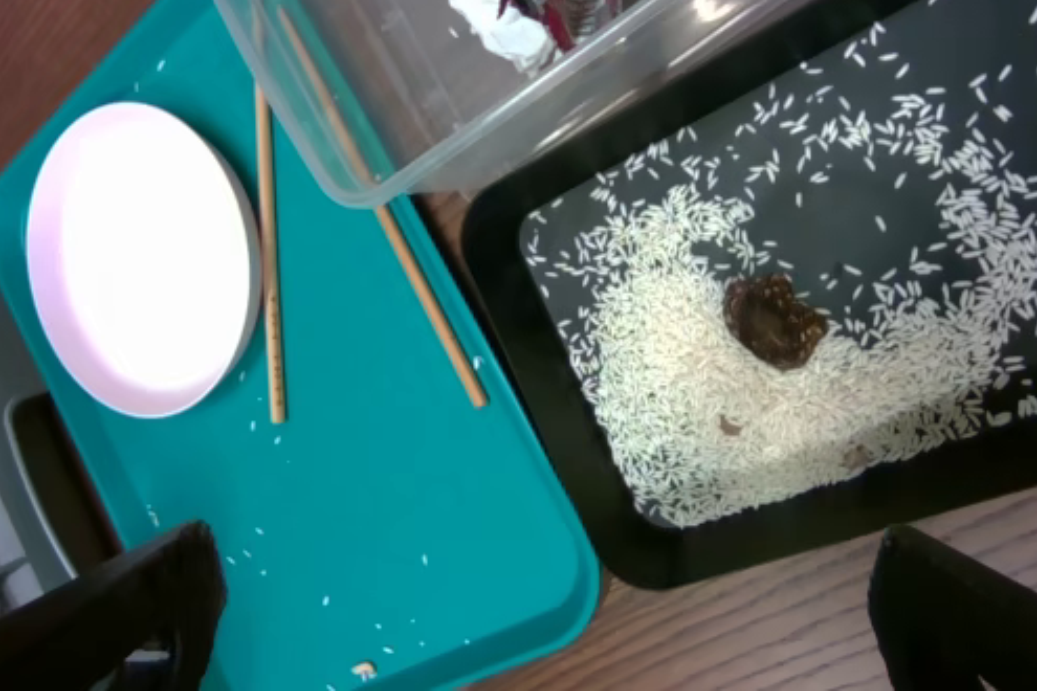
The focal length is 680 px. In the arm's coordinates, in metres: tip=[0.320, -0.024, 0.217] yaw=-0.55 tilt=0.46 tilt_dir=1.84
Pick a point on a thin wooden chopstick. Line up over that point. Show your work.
Thin wooden chopstick: pixel (403, 250)
Spot straight below the gripper: (716, 336)
Gap right in the picture: about -0.159 m
Gap up in the picture: about 0.035 m
Picture right, in the arm's axes = (cos(yaw), sin(yaw)) = (cos(-0.55), sin(-0.55)) = (0.853, -0.523)
Picture up, in the arm's axes = (-sin(yaw), cos(yaw)) = (0.523, 0.853)
Move = gap right * picture right + gap up * picture up = -0.159 * (0.853, -0.523) + 0.035 * (0.523, 0.853) = (-0.117, 0.113) m
Target = tip + move = (0.320, -0.024) + (-0.117, 0.113) = (0.203, 0.089) m
Distance to move = sqrt((-0.117)^2 + 0.113^2) = 0.163 m
Already lined up (within 0.02 m)? 0.163 >= 0.02, so no
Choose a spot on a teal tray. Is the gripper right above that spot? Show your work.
Teal tray: pixel (396, 491)
Spot straight below the gripper: (716, 336)
Gap right in the picture: about -0.167 m
Gap up in the picture: about -0.097 m
Picture right, in the arm's axes = (cos(yaw), sin(yaw)) = (cos(-0.55), sin(-0.55)) = (0.853, -0.523)
Picture up, in the arm's axes = (-sin(yaw), cos(yaw)) = (0.523, 0.853)
Move = gap right * picture right + gap up * picture up = -0.167 * (0.853, -0.523) + (-0.097) * (0.523, 0.853) = (-0.193, 0.005) m
Target = tip + move = (0.320, -0.024) + (-0.193, 0.005) = (0.127, -0.019) m
Distance to move = sqrt((-0.193)^2 + 0.005^2) = 0.193 m
Lined up (within 0.02 m)? 0.193 >= 0.02, so no
